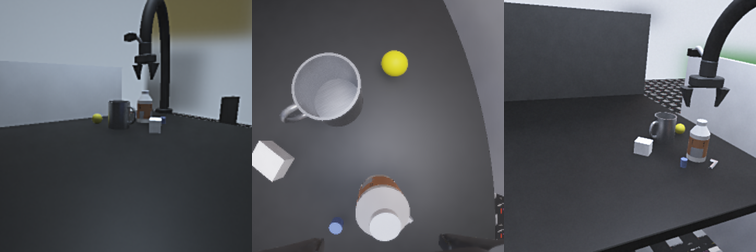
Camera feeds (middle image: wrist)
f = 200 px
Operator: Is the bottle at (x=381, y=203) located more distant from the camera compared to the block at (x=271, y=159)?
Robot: nope
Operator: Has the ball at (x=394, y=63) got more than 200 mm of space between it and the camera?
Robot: yep
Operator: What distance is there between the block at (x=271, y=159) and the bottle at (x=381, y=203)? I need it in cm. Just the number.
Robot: 17.0
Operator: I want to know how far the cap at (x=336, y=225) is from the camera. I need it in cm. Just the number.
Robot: 27.0
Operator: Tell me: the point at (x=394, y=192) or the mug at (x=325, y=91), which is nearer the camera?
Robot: point at (x=394, y=192)
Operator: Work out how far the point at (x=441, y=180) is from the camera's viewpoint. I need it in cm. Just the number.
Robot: 30.7
